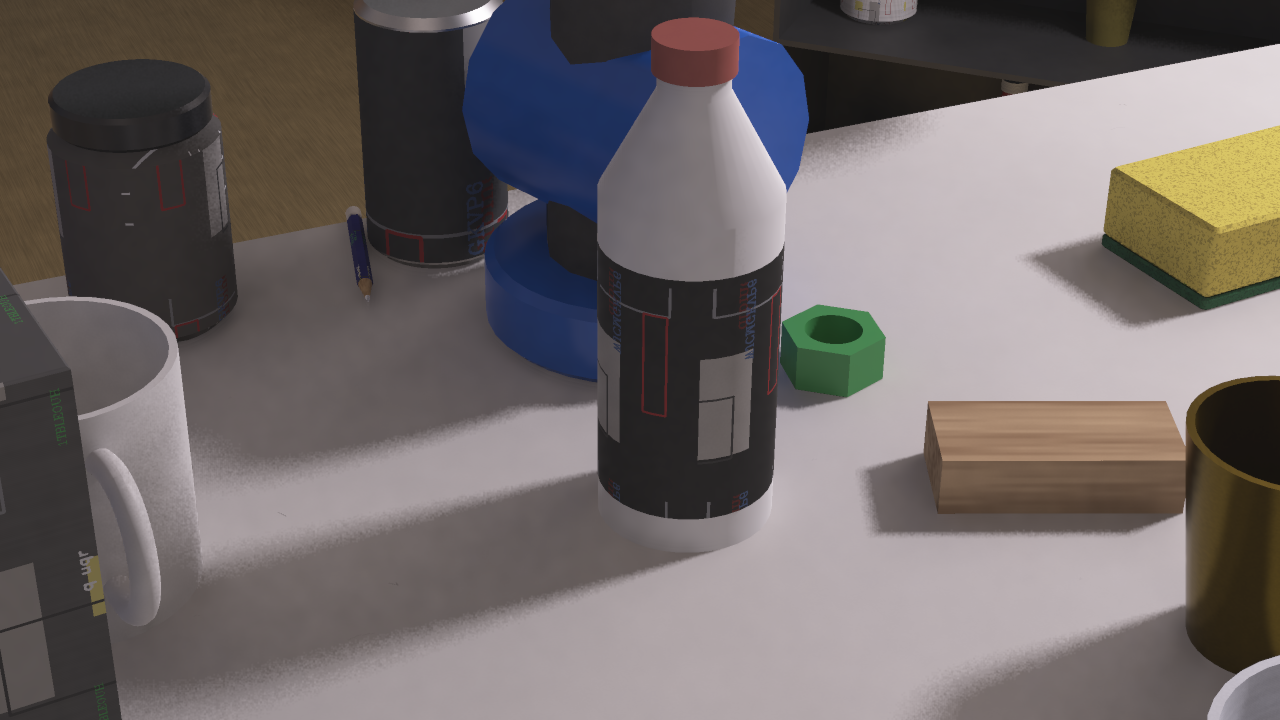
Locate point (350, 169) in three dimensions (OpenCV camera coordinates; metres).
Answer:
(-0.359, -0.237, 2.686)

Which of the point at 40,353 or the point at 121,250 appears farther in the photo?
the point at 121,250

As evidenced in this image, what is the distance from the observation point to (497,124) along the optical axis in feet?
2.949

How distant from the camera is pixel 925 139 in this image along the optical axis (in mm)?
1120

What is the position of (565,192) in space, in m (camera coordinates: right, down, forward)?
(-0.031, -0.069, 0.888)

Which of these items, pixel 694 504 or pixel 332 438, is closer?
pixel 694 504

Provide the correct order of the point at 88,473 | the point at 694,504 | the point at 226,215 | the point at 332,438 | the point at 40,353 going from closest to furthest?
1. the point at 40,353
2. the point at 88,473
3. the point at 694,504
4. the point at 332,438
5. the point at 226,215

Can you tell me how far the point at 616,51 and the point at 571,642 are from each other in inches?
9.62

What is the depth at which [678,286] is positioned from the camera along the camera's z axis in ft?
2.448

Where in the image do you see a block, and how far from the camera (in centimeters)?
(1054, 457), 81.7 centimeters

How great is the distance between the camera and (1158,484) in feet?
2.693

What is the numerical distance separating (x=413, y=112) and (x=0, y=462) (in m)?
0.442

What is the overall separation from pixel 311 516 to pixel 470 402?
100 millimetres

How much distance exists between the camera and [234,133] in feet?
9.105

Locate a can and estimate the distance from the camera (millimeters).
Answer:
(423, 132), 954 millimeters

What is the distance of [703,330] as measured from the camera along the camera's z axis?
2.476ft

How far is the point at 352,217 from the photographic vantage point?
1022 millimetres

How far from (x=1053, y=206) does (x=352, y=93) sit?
1945mm

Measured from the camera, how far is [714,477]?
2.583ft
